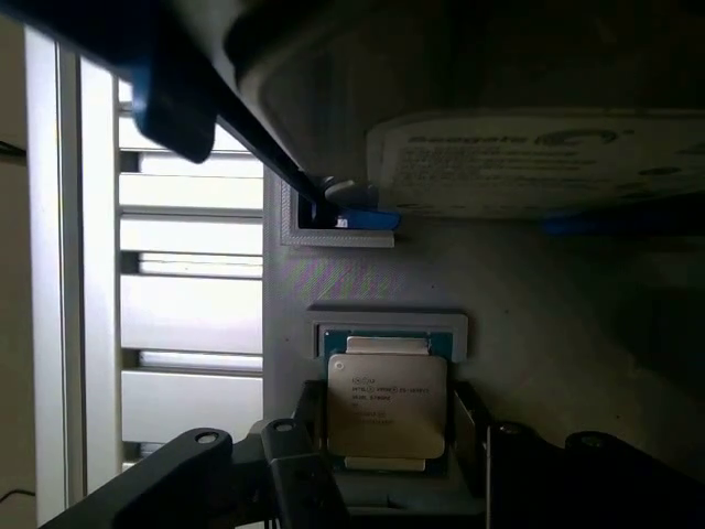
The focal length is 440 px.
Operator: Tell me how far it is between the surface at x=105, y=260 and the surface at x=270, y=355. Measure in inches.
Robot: 3.0in
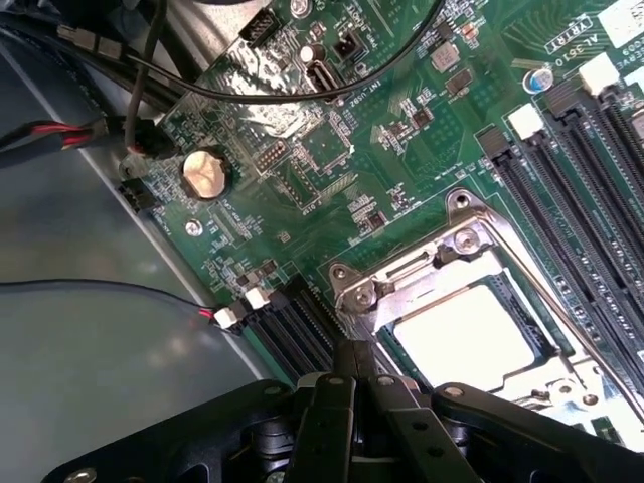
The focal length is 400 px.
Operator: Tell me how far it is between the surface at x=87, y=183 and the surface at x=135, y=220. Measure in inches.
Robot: 1.0in
